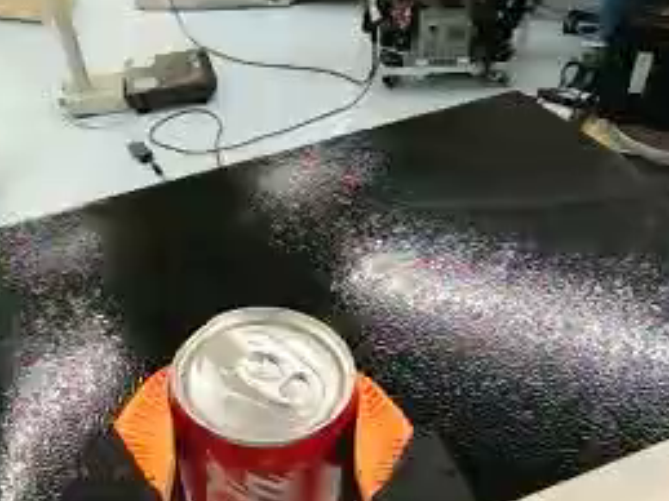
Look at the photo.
[request] Width across the round silver lid, please. No need to be exact. Tell me briefly.
[reply] It measures about 6 cm.
[request] What's the camera's distance to the round silver lid? No need to be exact. Tell me briefly.
[reply] Roughly 19 cm.
